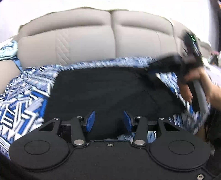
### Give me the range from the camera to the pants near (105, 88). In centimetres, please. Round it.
26 centimetres

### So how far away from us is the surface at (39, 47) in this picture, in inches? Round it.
19 inches

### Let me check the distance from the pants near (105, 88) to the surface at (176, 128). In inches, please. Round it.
8 inches

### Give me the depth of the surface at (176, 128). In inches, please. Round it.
3 inches

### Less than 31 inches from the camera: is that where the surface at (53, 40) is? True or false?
true

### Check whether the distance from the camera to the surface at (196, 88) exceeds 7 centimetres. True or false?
true

